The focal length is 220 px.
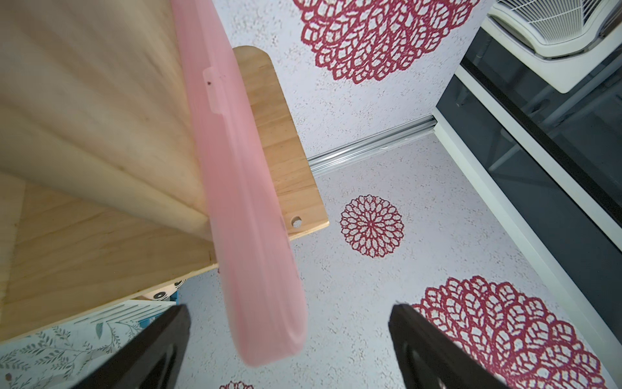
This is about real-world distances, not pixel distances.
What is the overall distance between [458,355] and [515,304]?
0.65 meters

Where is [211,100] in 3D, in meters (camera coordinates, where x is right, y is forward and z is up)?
(-0.040, 0.104, 0.041)

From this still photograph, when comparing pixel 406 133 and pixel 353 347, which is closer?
pixel 353 347

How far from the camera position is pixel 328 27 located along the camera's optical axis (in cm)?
36.6

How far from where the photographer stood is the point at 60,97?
1.89 inches

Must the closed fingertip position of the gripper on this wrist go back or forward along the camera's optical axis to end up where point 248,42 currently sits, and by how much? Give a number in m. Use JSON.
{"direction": "forward", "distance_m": 0.267}

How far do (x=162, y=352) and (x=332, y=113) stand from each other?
53.6 centimetres

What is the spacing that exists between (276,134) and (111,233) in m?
0.15

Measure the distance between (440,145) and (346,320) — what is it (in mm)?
538

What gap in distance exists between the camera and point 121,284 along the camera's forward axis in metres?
0.15

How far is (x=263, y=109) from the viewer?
20.3cm

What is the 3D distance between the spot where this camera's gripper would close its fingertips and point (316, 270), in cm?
52.5

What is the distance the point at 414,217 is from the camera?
1.955 ft

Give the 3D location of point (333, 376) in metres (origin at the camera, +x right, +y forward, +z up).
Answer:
(0.089, 0.506, -0.401)

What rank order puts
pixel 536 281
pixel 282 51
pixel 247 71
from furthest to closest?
pixel 536 281 → pixel 282 51 → pixel 247 71

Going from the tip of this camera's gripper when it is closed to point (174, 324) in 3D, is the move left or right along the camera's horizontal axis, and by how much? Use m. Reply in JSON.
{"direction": "left", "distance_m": 0.048}

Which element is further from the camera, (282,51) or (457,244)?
(457,244)

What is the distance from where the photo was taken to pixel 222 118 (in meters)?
0.10

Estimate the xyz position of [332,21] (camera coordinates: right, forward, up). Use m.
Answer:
(0.060, 0.360, 0.266)

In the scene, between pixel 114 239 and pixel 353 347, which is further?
pixel 353 347

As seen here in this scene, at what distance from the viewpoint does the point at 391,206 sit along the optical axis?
2.019 ft

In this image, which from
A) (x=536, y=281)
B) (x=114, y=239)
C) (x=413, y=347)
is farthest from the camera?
(x=536, y=281)

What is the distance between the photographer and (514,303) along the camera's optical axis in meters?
0.49

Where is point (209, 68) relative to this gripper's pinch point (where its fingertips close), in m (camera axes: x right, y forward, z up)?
(-0.045, 0.017, 0.111)

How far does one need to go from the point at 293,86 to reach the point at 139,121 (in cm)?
42.3

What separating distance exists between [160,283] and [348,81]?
47.3 centimetres

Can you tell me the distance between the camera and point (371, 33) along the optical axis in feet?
1.29
